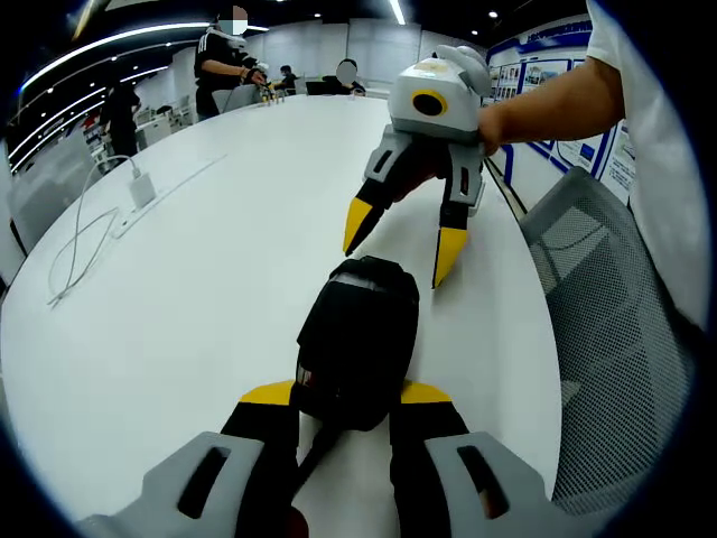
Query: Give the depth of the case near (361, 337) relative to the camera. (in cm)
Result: The case near (361, 337) sits about 8.4 centimetres away.
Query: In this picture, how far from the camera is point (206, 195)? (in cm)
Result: I'd say 29.8 centimetres.
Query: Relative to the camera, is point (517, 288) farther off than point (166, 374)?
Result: Yes
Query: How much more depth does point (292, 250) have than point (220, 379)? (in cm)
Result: Roughly 9.2 centimetres.
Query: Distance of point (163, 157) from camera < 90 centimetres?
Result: Yes
